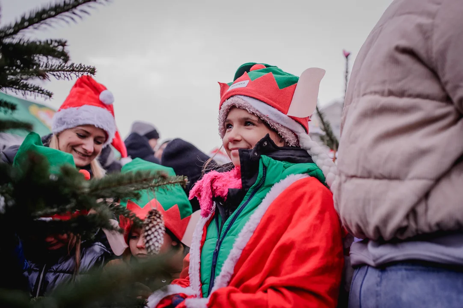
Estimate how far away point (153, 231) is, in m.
1.379
